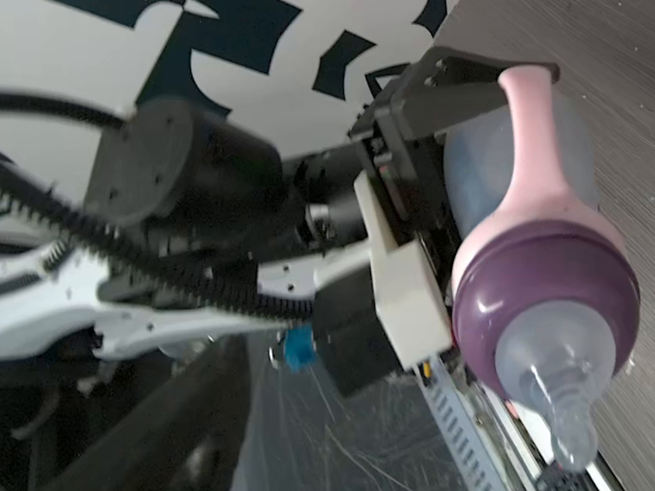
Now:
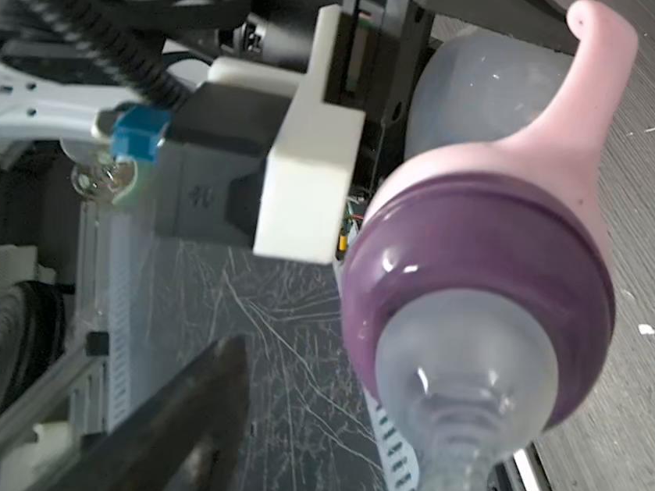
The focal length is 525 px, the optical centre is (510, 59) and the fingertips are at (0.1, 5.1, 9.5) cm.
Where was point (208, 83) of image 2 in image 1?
[318, 292]
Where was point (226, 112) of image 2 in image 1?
[339, 301]
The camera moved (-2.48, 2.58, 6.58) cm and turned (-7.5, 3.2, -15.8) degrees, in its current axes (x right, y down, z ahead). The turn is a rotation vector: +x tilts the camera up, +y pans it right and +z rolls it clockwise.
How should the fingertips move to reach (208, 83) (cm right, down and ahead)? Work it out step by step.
Same point in image 1: (318, 292)
Lens distortion: small, but non-square pixels can throw off triangulation
Depth ~ 14.5 cm
Right of the camera = (x - centre x) * depth / focal length = (208 - 510) * 14.5 / 525 = -8.3 cm
Down from the camera = (y - centre y) * depth / focal length = (83 - 59) * 14.5 / 525 = 0.7 cm
From the fingertips = (right, down, depth) - fingertips = (-8.3, 0.7, 14.5) - (0.1, 5.1, 9.5) = (-8.4, -4.4, 5.0) cm
If I closed now, would that point be between the fingertips? no
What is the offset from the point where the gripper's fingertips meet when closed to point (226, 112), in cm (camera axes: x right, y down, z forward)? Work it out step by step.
Same point in image 1: (339, 301)
Lens distortion: small, but non-square pixels can throw off triangulation
Depth ~ 13.8 cm
Right of the camera = (x - centre x) * depth / focal length = (226 - 510) * 13.8 / 525 = -7.5 cm
Down from the camera = (y - centre y) * depth / focal length = (112 - 59) * 13.8 / 525 = 1.4 cm
From the fingertips = (right, down, depth) - fingertips = (-7.5, 1.4, 13.8) - (0.1, 5.1, 9.5) = (-7.6, -3.7, 4.3) cm
If I closed now, would that point be between the fingertips? no
